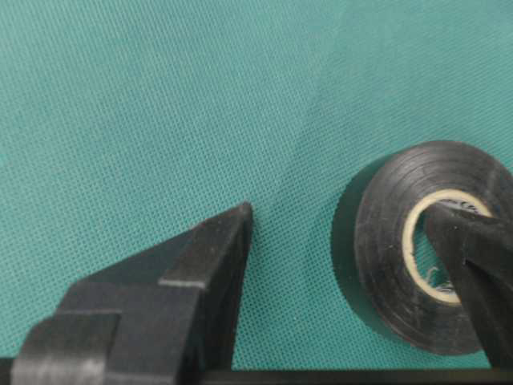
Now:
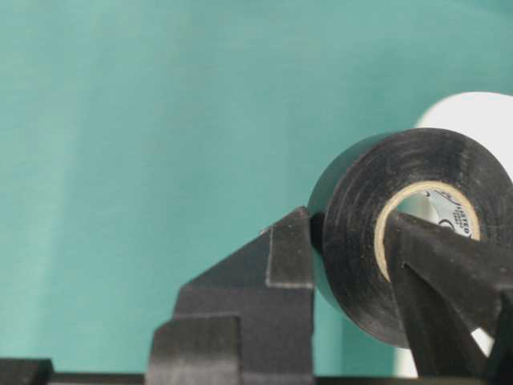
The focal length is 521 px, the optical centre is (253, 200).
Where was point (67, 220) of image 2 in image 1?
[281, 187]
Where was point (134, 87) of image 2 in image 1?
[381, 63]
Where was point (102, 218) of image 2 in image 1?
[316, 196]
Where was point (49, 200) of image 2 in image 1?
[267, 158]
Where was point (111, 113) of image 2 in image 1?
[351, 83]
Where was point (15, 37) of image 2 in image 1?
out of view
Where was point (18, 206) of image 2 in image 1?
[235, 155]
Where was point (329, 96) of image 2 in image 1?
out of view
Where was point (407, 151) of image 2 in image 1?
moved
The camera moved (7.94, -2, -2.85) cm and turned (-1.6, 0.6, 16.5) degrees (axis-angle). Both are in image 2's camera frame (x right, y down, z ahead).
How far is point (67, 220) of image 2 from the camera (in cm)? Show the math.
Match in image 1: (281, 187)
Lens distortion: small
Without the rotation = (281, 187) rotated by (1.6, -0.6, -16.5) degrees = (269, 166)
Disparity in x = 269 − 67 = 202 px
Pixels from centre = 269 − 253 = 16 px
Depth = (focal length × move right − pixels from centre × move ahead) / disparity = (521 × 7.94 − 16 × (-2.85)) / 202 = (4136.74 − (-45.6)) / 202 = 4182.34 / 202 = 20.7 cm
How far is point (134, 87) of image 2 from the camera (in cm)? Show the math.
Match in image 1: (381, 63)
Lens distortion: small
Without the rotation = (381, 63) rotated by (1.6, -0.6, -16.5) degrees = (330, 18)
Disparity in x = 330 − 134 = 196 px
Pixels from centre = 330 − 253 = 77 px
Depth = (focal length × move right − pixels from centre × move ahead) / disparity = (521 × 7.94 − 77 × (-2.85)) / 196 = (4136.74 − (-219.45)) / 196 = 4356.19 / 196 = 22.2 cm
